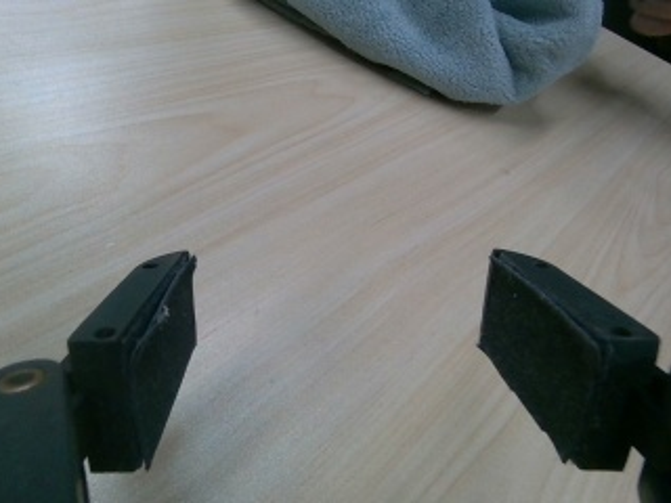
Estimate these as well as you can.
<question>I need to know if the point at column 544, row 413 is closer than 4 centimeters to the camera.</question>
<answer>No</answer>
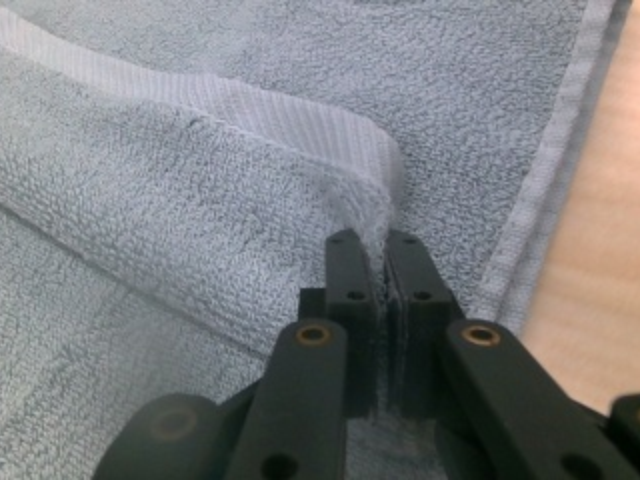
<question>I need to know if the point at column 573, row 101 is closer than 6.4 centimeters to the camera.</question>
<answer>No</answer>
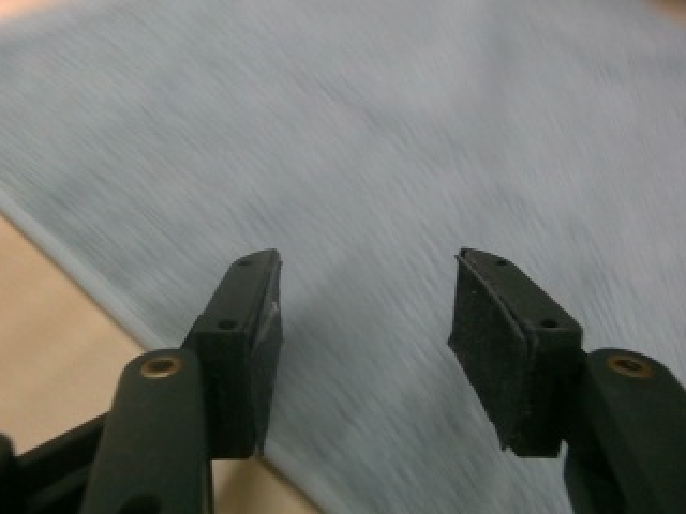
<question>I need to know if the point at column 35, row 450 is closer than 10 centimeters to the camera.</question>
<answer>Yes</answer>
